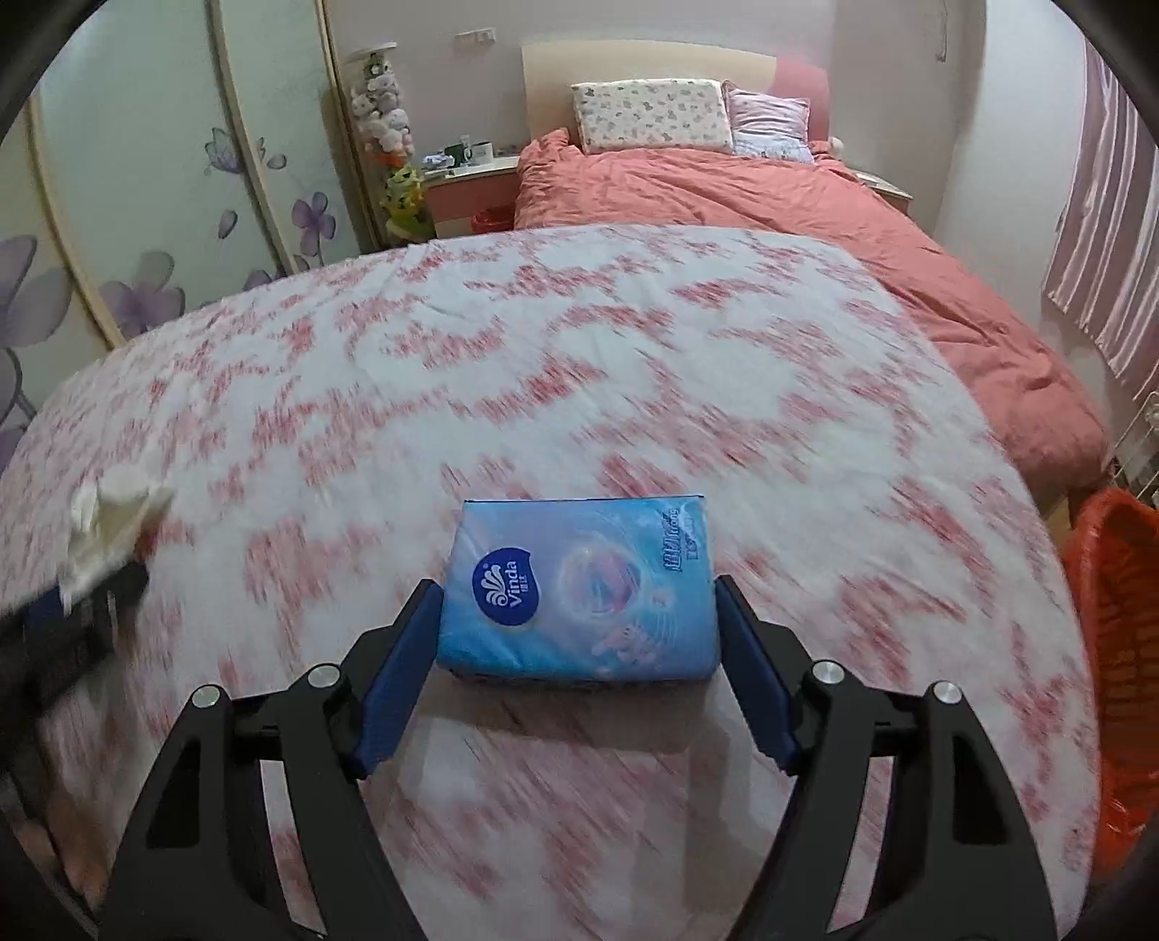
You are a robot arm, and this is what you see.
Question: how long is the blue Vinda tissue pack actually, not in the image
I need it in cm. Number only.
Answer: 6.5

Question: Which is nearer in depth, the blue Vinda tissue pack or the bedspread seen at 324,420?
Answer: blue Vinda tissue pack

